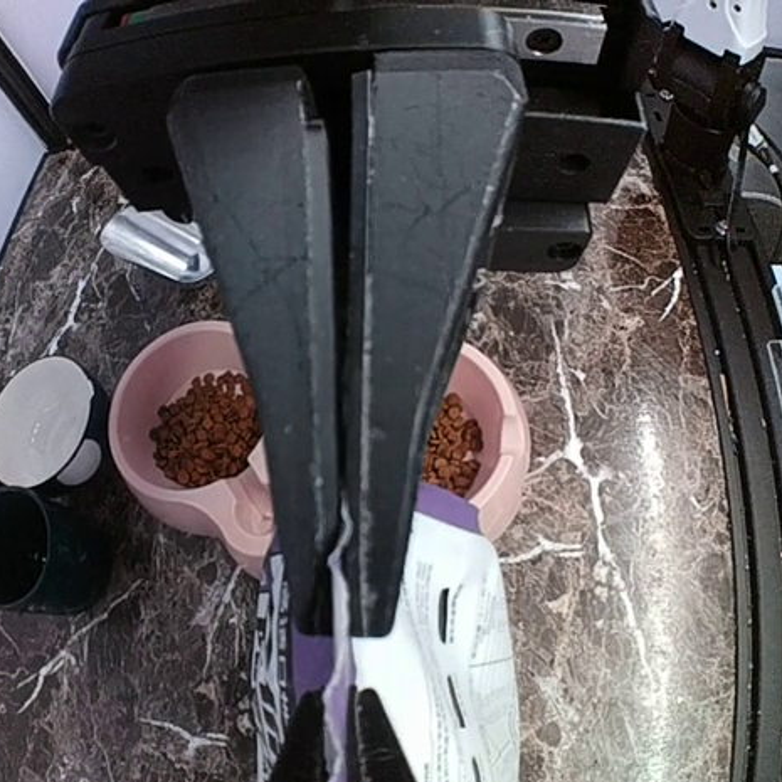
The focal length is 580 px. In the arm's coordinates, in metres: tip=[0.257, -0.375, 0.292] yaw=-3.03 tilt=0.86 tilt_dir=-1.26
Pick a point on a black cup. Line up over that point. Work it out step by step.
Black cup: at (59, 550)
Spot straight below the gripper: (436, 663)
Error right in the picture ~ -0.236 m
Error up in the picture ~ 0.068 m
Picture right, in the arm's axes = (cos(yaw), sin(yaw)) = (cos(-3.03), sin(-3.03)) = (-0.994, -0.111)
Picture up, in the arm's axes = (-sin(yaw), cos(yaw)) = (0.111, -0.994)
Move = error right * picture right + error up * picture up = -0.236 * (-0.994, -0.111) + 0.068 * (0.111, -0.994) = (0.242, -0.041) m
New position = tip + move = (0.257, -0.375) + (0.242, -0.041) = (0.499, -0.416) m
Distance to move = sqrt(0.242**2 + (-0.041)**2) = 0.245 m
Lined up to begin with (within 0.02 m)? 0.245 >= 0.02, so no
